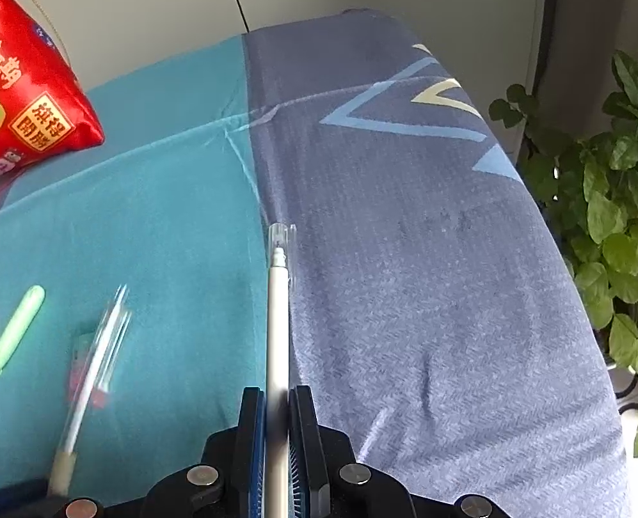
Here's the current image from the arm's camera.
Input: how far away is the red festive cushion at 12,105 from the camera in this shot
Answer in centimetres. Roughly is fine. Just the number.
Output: 24
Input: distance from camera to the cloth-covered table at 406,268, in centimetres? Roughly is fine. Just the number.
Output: 19
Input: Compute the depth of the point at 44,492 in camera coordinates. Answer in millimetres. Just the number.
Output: 137
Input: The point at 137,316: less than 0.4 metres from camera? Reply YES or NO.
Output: YES
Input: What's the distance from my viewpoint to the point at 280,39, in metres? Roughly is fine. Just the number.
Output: 0.35
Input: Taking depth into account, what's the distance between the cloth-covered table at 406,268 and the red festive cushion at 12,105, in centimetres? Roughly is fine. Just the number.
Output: 33
